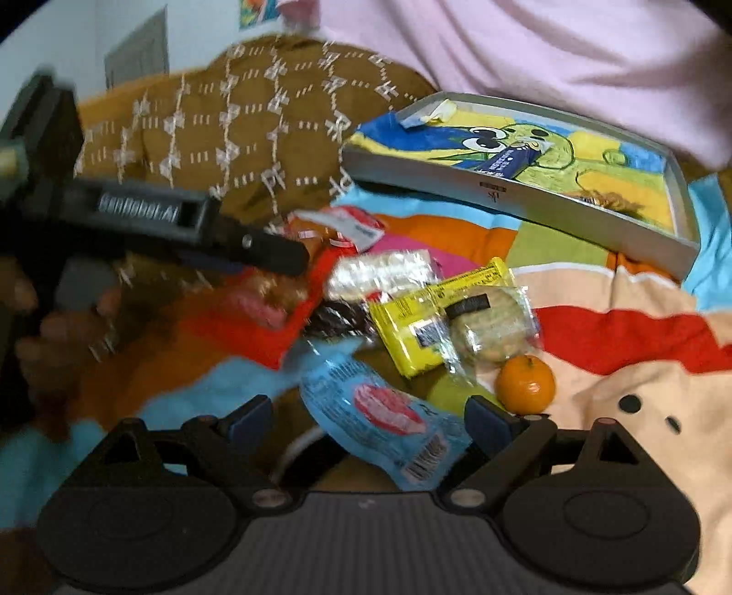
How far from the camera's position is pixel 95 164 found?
0.885ft

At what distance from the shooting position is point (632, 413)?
135mm

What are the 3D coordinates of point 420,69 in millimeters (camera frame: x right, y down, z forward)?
(82, -395, 428)

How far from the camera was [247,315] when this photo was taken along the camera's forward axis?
22.2cm

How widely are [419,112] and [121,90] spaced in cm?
50.6

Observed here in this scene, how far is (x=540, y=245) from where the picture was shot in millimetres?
243

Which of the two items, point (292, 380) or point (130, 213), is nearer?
point (130, 213)

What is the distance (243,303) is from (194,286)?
0.076 meters

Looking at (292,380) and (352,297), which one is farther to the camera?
(352,297)

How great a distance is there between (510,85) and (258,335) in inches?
18.67

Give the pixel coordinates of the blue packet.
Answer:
(389,417)

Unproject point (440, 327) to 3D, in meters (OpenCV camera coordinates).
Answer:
(0.045, 0.006, 0.209)

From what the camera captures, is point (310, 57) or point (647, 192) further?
point (310, 57)

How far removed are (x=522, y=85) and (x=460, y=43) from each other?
0.402 ft

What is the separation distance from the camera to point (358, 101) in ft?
1.161

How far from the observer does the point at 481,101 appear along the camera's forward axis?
16.10 inches

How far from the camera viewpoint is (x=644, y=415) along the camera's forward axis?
0.130 metres

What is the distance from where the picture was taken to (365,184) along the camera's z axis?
0.366m

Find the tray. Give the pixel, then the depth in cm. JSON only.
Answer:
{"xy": [540, 197], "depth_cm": 23.0}
